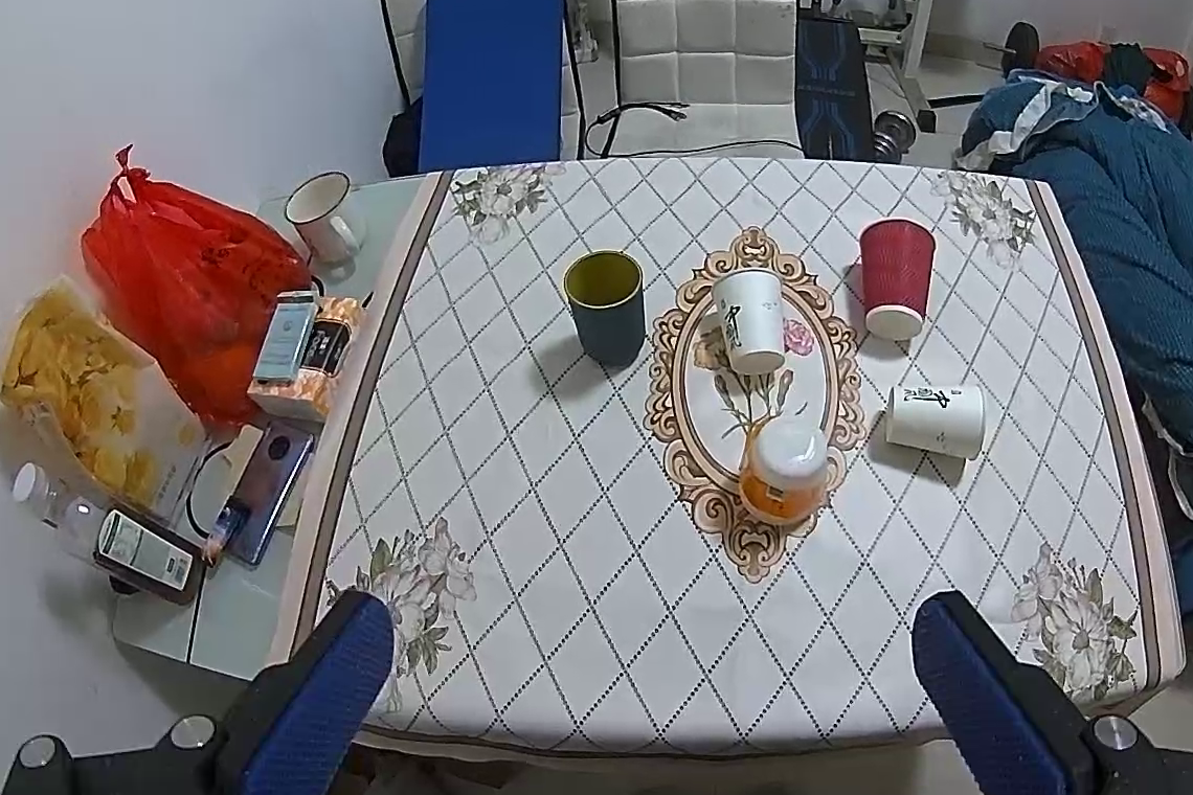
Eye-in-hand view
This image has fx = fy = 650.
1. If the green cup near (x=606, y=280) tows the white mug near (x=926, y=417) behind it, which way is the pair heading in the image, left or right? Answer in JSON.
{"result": "left"}
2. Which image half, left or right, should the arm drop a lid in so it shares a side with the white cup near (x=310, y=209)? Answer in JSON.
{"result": "left"}
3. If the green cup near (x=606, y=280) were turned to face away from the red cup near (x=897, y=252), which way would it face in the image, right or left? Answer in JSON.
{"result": "left"}
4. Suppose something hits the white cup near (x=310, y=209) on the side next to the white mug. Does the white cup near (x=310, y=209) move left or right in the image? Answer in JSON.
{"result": "left"}
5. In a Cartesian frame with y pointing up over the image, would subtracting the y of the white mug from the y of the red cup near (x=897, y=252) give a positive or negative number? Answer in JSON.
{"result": "positive"}
